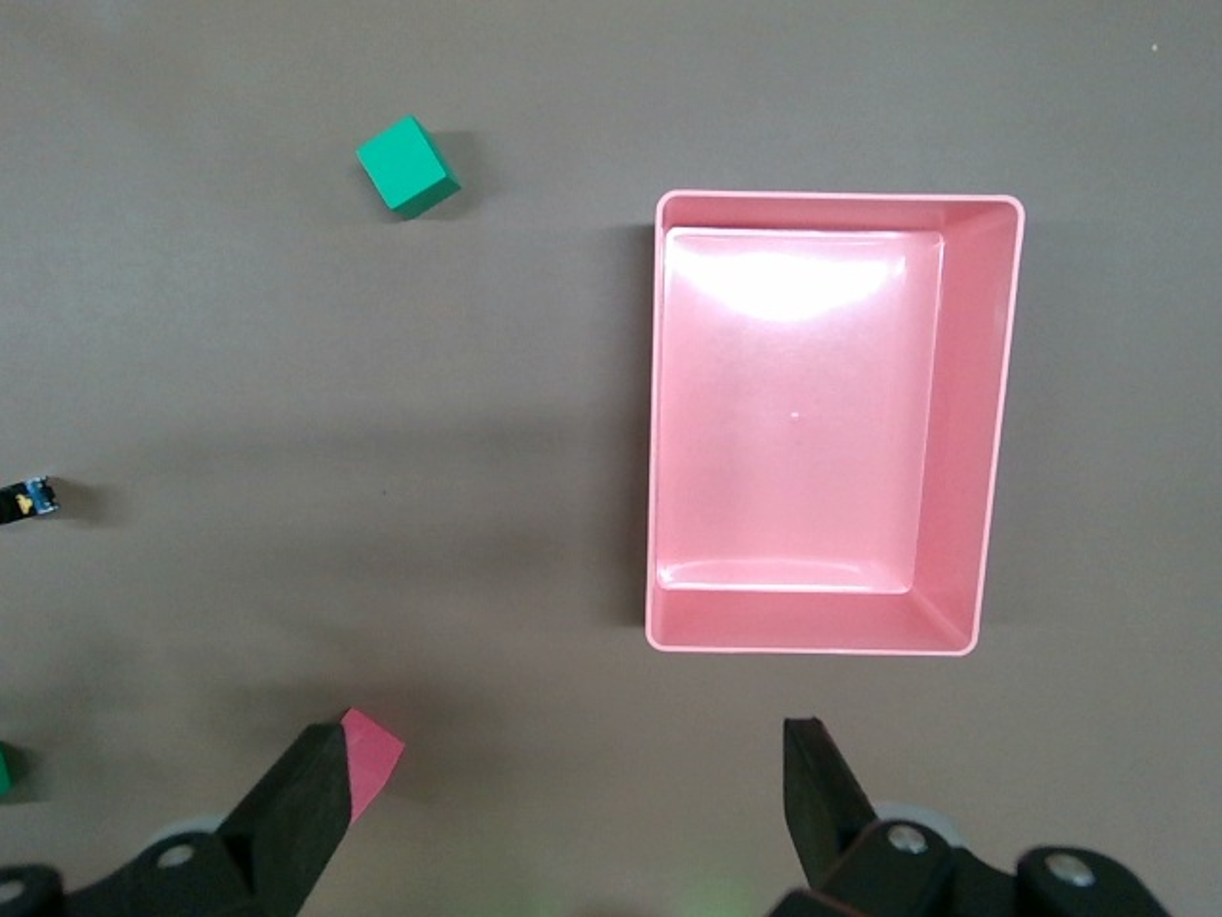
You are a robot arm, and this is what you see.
which is bigger, the pink bin at (833, 325) or the green cube at (413, 180), in real life?
Answer:
the pink bin
On the screen, which way vertically is the green cube at (413, 180) from the pink bin at (833, 325)? Up or down?
Answer:
up
If the pink bin at (833, 325) stays put, which way does the green cube at (413, 180) go to reach it, right or left?
Answer:
right
